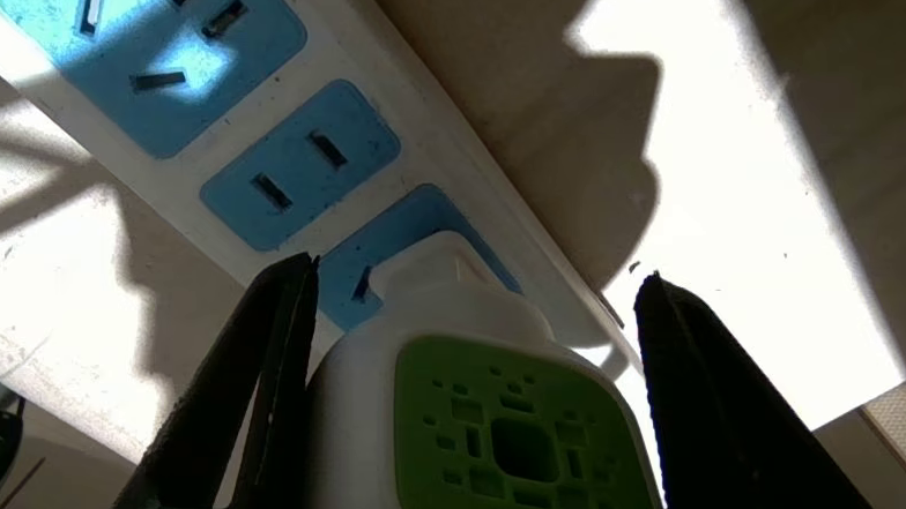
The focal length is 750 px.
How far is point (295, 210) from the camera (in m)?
0.138
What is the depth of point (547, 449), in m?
0.091
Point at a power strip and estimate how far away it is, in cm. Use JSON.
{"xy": [303, 167], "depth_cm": 13.3}
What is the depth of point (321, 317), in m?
0.152
